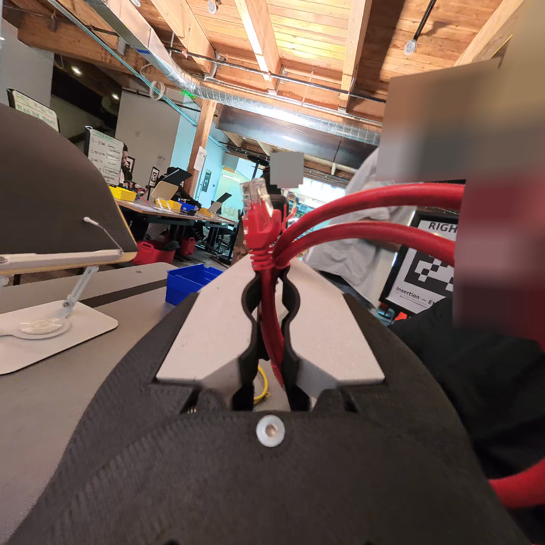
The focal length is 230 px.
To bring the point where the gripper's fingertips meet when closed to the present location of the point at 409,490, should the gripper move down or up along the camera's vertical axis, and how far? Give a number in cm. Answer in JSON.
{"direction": "down", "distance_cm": 5.5}

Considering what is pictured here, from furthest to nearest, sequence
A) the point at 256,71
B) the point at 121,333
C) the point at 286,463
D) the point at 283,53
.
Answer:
the point at 283,53
the point at 256,71
the point at 121,333
the point at 286,463

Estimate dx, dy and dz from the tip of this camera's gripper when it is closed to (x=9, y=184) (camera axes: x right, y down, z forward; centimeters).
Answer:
(-44.2, -13.3, 23.3)

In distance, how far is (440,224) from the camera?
0.658m

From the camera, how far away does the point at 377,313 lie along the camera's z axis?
129.1cm

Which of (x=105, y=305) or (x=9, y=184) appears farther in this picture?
(x=105, y=305)

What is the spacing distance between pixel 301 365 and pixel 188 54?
4.831 metres

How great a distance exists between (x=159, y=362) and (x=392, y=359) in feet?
0.227

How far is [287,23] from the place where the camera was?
2969 mm

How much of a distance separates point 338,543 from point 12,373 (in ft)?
1.766

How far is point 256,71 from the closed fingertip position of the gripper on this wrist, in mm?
4228

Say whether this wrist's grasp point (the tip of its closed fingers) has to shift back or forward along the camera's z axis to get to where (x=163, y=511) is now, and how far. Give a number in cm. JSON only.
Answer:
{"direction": "back", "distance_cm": 11.3}

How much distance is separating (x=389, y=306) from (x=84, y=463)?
82.0cm

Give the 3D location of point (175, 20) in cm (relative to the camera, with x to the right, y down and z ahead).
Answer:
(-133.1, -345.4, 313.1)

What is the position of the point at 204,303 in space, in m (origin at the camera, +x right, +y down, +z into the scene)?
(-0.027, 0.012, 0.089)

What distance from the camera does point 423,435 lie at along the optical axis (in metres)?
0.052

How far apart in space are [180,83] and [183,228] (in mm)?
2508

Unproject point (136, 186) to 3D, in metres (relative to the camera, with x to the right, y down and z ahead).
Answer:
(-1.871, -1.187, 3.150)

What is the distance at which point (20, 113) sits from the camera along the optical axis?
1.630 ft

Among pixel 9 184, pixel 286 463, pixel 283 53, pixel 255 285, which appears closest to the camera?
pixel 286 463

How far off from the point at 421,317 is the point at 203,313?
463 millimetres

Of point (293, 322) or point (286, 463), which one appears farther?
point (293, 322)

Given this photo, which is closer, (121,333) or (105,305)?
(121,333)

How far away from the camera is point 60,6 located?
3.226 metres

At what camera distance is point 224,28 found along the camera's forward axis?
3.408 m

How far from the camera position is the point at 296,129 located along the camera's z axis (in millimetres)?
4240

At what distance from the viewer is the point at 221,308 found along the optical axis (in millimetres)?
87
